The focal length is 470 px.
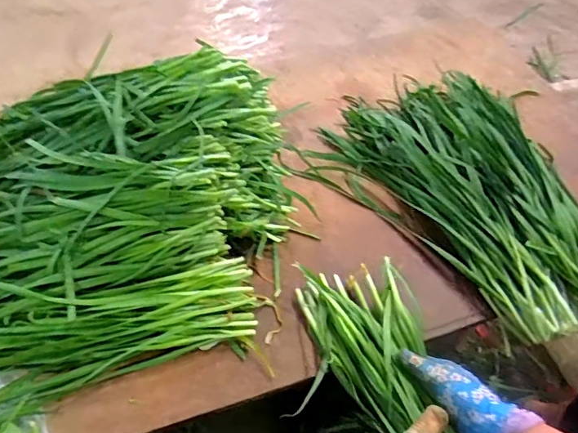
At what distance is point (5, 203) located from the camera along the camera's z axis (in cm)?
61.4

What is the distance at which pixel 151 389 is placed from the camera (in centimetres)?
51.0

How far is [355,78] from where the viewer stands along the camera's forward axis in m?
0.863

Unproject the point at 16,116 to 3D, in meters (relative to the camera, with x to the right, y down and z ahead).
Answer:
(-0.395, -0.144, 0.683)

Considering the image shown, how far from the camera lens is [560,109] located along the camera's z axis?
83.1 centimetres

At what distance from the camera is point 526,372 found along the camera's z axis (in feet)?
2.798

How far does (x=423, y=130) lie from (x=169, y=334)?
46.5 cm

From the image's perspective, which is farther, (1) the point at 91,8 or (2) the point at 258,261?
(1) the point at 91,8

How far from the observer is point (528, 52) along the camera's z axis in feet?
5.094

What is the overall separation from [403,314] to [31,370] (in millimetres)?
434

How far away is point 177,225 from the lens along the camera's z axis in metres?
0.545

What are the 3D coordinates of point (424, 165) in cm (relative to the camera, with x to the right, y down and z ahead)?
(18.9, -7.0, 67.3)

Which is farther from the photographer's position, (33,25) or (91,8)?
(91,8)

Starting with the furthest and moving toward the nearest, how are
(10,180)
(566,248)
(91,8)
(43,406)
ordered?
(91,8), (10,180), (566,248), (43,406)

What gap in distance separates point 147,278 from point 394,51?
63.5cm

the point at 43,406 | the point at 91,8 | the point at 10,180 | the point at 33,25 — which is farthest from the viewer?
the point at 91,8

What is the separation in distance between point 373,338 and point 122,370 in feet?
0.943

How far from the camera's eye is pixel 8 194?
61.2 centimetres

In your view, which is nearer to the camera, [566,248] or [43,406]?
[43,406]

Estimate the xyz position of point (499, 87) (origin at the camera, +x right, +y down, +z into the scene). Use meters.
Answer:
(0.360, -0.218, 0.844)

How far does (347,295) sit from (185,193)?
0.735ft

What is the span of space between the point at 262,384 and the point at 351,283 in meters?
0.166

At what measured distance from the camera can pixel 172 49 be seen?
1510mm
